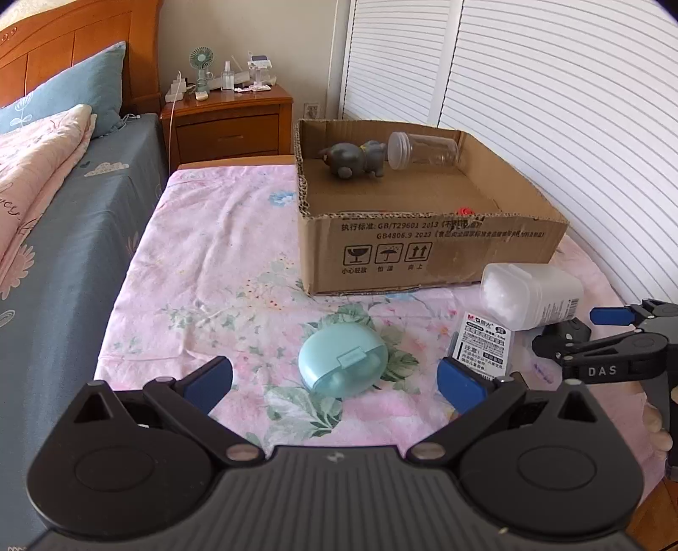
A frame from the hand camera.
<question>the depth at point <160, 49>? In m, please.</question>
<answer>0.882 metres</answer>
<question>the depth at point <224, 378>? In m, please.</question>
<answer>0.126 metres</answer>
<question>the depth at point <384, 336>? In m, please.</question>
<answer>0.234 metres</answer>
<question>the depth at point <292, 188>? In m, please.</question>
<answer>0.373 metres</answer>
<question>the depth at point <140, 177>? In m, please.</question>
<answer>0.681 metres</answer>
<question>the depth at point <370, 359>? In m, please.</question>
<answer>0.198 metres</answer>
<question>Is point <195, 240> less than 0.1 metres away from where the picture was taken? Yes or no?</question>
<answer>no</answer>
<question>Measure point <140, 177> to point <292, 188>, straight line. In m, please.</question>
<answer>0.577 metres</answer>
